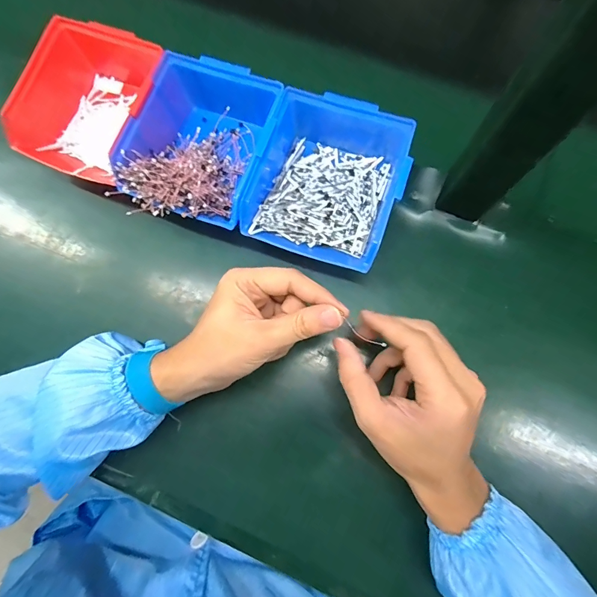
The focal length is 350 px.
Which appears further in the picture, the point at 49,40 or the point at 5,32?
the point at 5,32

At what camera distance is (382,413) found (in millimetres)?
240

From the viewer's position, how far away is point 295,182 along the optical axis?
353mm

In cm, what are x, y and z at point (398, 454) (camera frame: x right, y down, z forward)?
(6.8, 10.6, 24.0)

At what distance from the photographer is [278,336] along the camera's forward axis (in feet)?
0.80

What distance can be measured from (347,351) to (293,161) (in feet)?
0.70

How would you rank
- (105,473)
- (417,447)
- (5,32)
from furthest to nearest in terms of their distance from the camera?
(5,32)
(105,473)
(417,447)

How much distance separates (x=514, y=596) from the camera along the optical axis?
0.22m

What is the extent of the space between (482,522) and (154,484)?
26.9cm

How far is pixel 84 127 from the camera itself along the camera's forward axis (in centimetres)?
38.5

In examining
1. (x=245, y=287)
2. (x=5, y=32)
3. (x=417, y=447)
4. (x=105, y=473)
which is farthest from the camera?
(x=5, y=32)

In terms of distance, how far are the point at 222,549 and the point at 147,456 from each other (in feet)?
0.45

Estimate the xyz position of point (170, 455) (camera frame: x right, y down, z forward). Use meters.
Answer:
(-0.120, 0.147, 0.334)

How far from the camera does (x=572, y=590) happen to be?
0.23 metres

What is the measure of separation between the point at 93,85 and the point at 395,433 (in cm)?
46.4

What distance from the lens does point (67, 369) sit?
26.5cm

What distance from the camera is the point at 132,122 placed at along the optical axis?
316mm

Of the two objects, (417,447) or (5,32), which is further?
(5,32)

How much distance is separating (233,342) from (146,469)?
17.7cm

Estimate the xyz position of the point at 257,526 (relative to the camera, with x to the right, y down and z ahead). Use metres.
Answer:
(-0.037, 0.211, 0.329)

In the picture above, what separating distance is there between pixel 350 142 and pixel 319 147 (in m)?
0.03

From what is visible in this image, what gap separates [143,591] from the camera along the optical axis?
0.31 meters

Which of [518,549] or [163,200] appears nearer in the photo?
[518,549]
